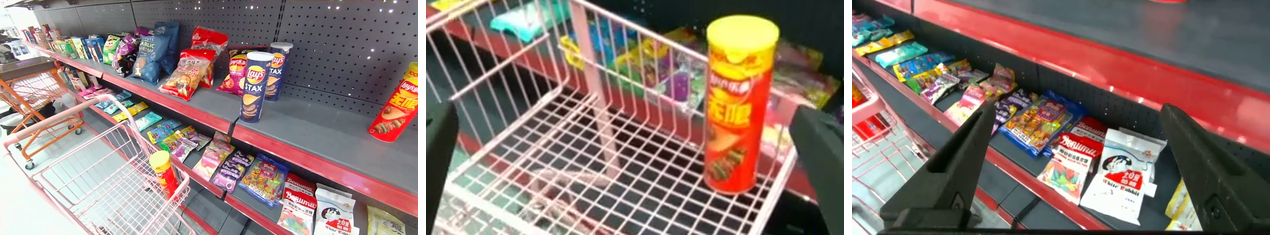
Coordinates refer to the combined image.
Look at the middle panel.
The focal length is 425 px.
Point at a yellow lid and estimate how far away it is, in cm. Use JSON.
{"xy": [743, 34], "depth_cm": 43.4}
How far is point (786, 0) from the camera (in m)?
0.844
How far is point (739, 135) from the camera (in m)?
0.480
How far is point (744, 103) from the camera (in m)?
0.451
